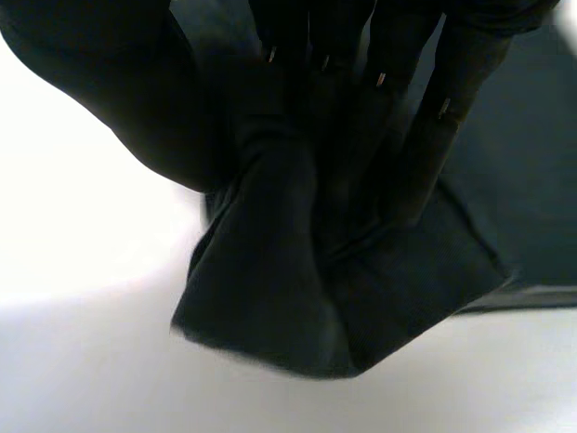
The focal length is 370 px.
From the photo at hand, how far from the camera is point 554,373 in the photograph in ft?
1.082

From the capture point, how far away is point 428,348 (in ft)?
1.077

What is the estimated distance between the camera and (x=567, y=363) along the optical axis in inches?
13.08

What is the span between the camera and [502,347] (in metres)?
0.332
